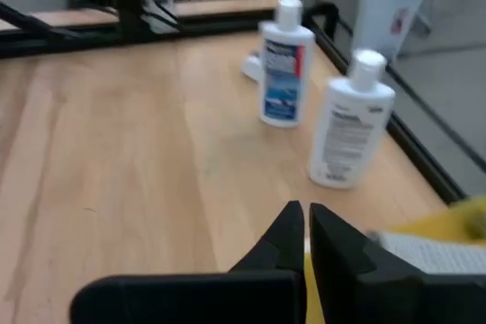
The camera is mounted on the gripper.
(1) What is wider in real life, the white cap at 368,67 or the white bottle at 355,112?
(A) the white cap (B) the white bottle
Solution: B
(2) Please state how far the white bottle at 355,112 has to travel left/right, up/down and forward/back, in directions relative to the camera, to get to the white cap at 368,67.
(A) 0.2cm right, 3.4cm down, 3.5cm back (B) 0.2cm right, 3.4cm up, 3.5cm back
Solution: B
